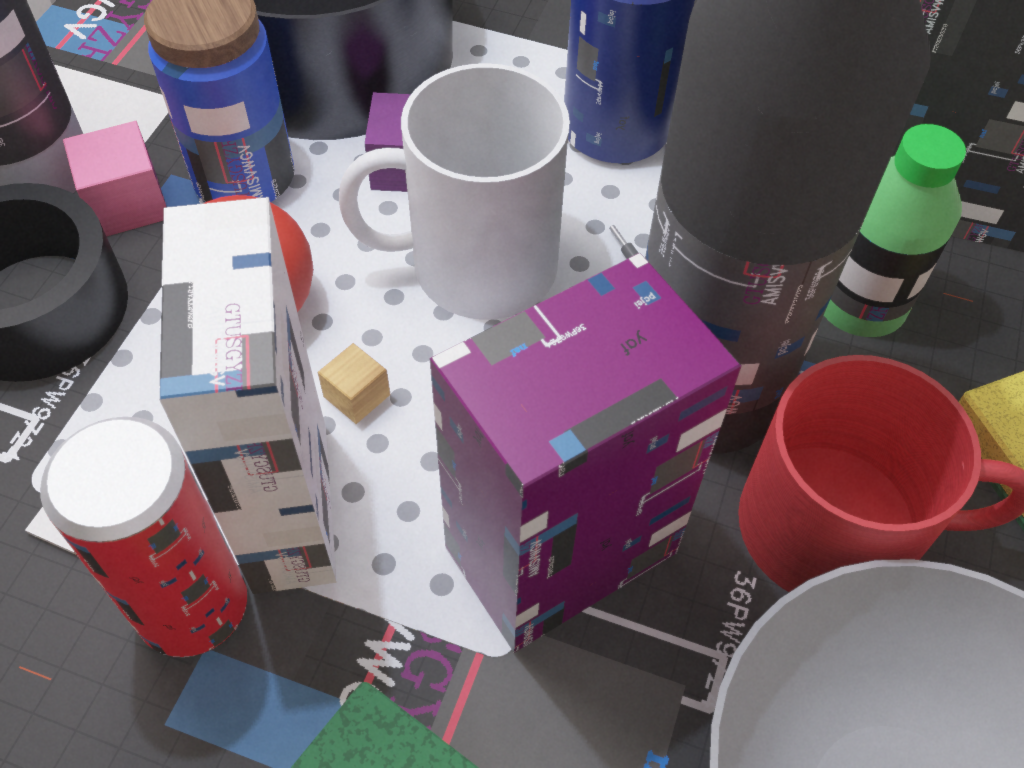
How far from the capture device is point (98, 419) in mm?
571

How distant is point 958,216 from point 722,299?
0.545 feet

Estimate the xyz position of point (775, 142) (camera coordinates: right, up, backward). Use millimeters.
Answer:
(94, 86, -384)

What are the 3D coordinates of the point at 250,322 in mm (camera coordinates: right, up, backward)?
(-94, 22, -389)

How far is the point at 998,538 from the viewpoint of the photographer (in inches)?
21.36

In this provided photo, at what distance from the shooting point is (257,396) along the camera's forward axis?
1.245 ft

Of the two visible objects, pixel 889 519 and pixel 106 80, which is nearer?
pixel 889 519

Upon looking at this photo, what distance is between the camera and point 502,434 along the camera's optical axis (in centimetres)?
37.7

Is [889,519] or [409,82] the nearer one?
[889,519]

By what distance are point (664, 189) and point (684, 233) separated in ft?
0.070

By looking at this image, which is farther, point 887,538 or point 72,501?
point 887,538

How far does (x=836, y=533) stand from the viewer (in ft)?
1.522

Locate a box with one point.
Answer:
(245, 391)

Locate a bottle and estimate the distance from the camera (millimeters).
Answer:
[901, 234], 539 millimeters

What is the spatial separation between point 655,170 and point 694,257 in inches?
9.37

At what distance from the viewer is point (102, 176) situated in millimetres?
609

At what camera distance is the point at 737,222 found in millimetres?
422

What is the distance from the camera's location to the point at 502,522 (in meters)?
0.411

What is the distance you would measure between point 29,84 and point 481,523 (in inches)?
14.44
